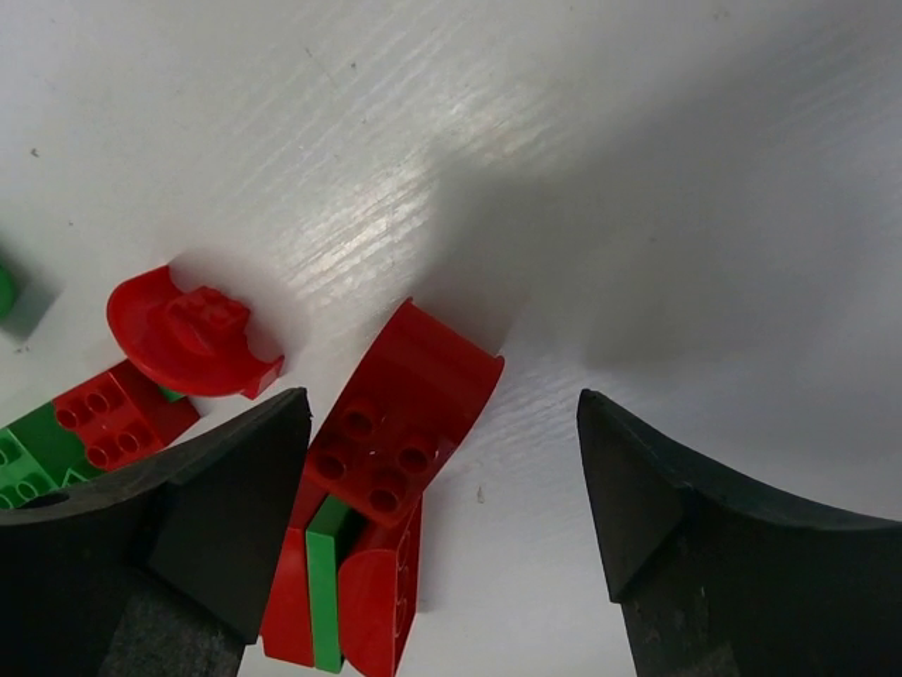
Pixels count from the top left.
closer_to_gripper the green lego at pixel (333,532) vs the thin red lego at pixel (186,339) = the green lego
